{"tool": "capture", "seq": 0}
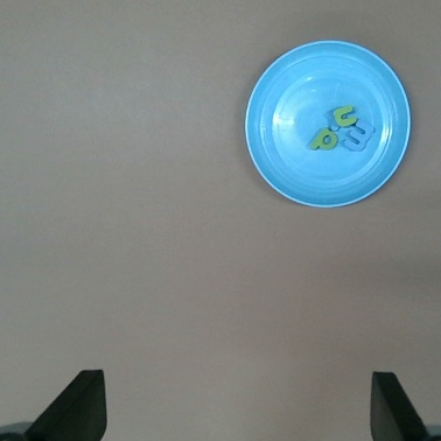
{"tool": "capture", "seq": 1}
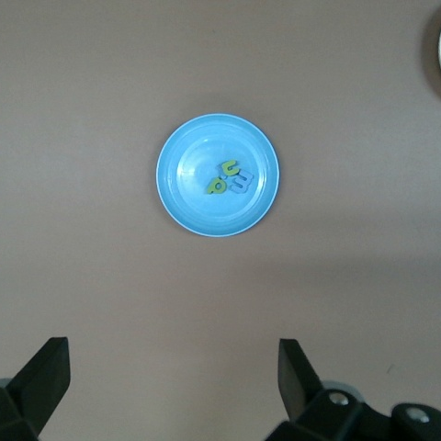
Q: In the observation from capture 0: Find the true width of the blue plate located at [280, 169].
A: For the blue plate located at [280, 169], the width is 20 centimeters.
